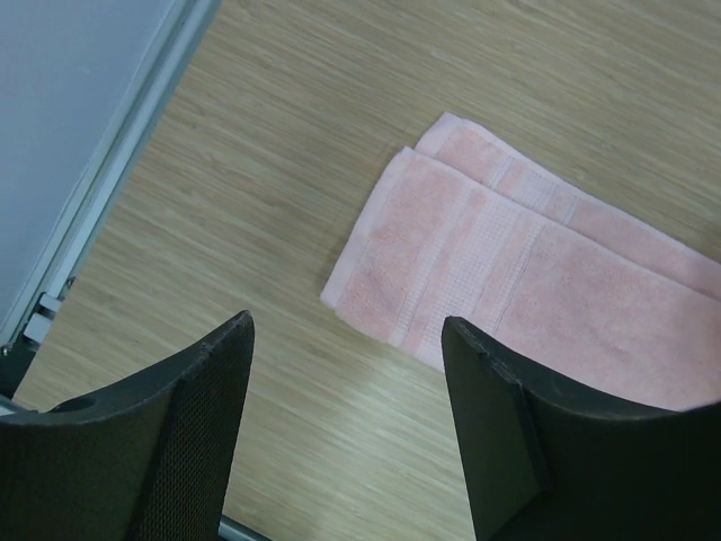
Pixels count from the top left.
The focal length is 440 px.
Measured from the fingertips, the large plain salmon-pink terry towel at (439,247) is 22.4 cm away.
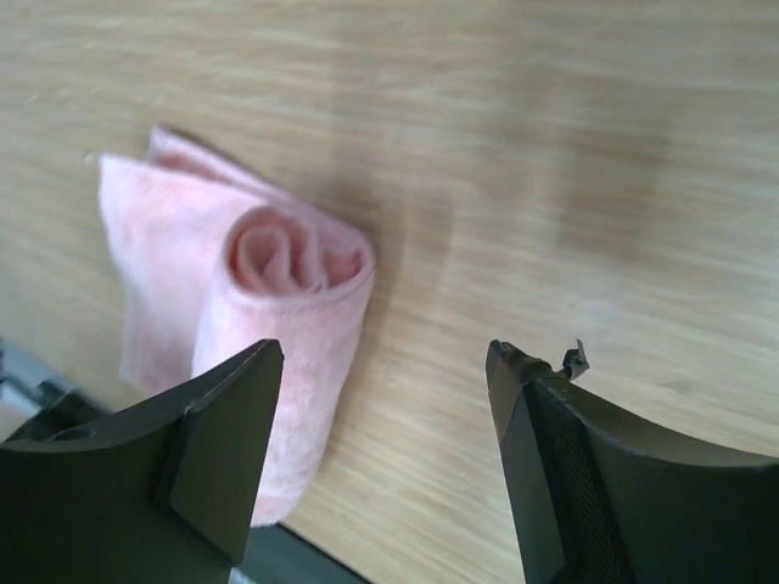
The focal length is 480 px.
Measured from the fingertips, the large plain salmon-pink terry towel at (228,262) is 9.5 cm away.
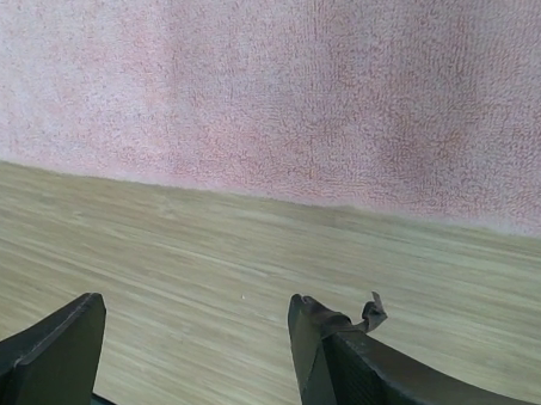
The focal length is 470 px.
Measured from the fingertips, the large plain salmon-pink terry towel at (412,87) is 11.7 cm away.
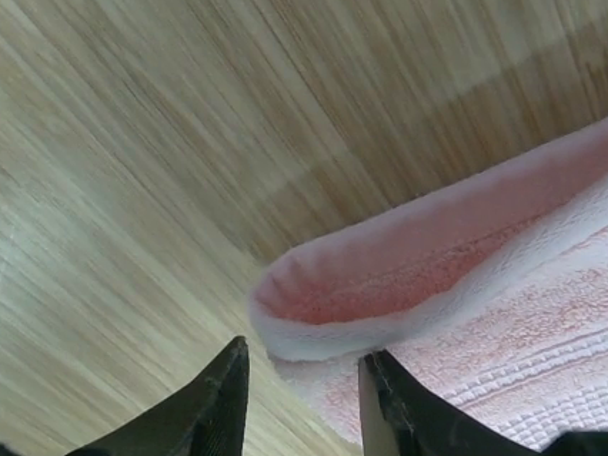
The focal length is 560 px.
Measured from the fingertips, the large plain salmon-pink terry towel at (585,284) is 7.2 cm away.
